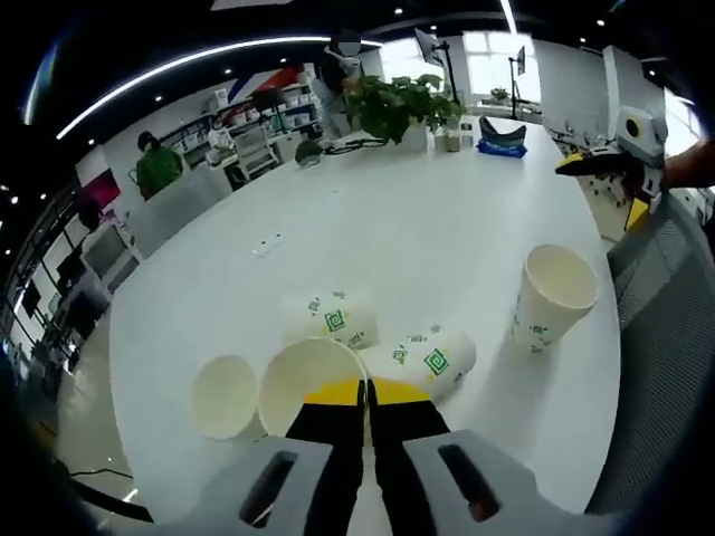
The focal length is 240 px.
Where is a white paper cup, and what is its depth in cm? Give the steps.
Location: (341, 317)
Opposite edges: (282, 320), (375, 320)
Size in pixels = 375 - 282 = 93 px
Actual size ≈ 8.7 cm
Distance from the camera = focal length × actual size / size in pixels = 240 × 8.7 / 93 = 22.5 cm
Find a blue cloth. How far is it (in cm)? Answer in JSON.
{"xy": [487, 147], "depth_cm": 63.3}
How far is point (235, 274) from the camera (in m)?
0.399
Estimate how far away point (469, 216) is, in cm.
38.3
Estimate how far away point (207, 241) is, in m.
0.560
